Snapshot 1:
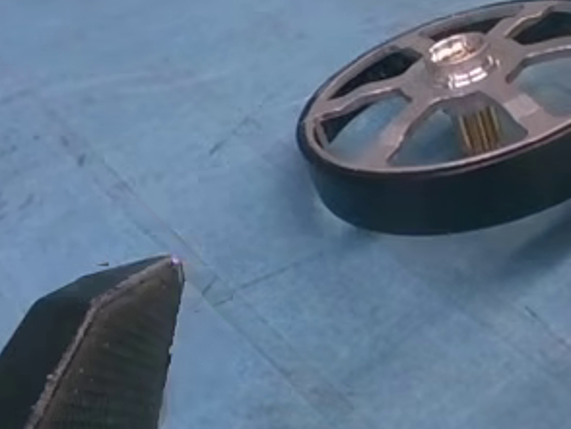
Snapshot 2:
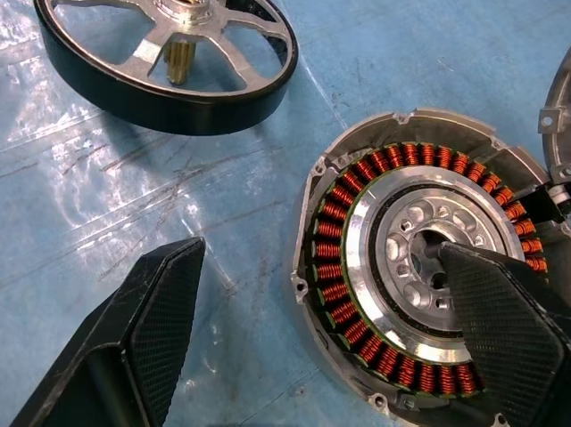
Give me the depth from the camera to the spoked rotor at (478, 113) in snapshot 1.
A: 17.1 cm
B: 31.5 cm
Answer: A
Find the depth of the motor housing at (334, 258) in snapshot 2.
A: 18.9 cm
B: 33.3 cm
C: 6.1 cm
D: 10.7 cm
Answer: D
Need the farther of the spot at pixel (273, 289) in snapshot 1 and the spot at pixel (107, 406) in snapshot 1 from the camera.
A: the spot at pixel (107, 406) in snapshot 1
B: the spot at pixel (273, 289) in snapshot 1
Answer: B
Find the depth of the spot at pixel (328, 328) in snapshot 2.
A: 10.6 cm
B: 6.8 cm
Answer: A
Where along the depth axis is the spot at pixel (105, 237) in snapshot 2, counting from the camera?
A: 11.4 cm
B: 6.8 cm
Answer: A
